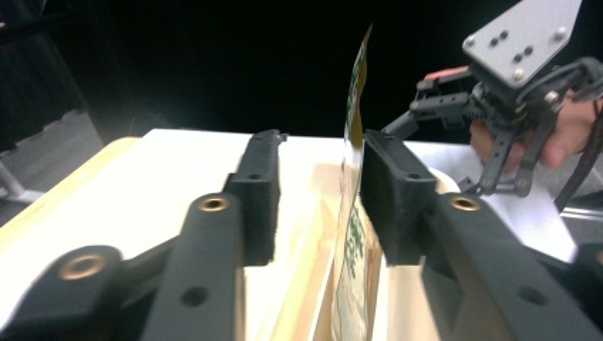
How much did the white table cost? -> The photo can't show that.
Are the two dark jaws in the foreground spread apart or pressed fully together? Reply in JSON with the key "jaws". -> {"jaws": "spread apart"}
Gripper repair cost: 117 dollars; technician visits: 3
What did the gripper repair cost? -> The gripper repair cost 117 dollars.
Calculate the distance from the surface at 353,299 to the point @ 306,213. Round it. -> 10 centimeters
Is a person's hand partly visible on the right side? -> Yes, it is.
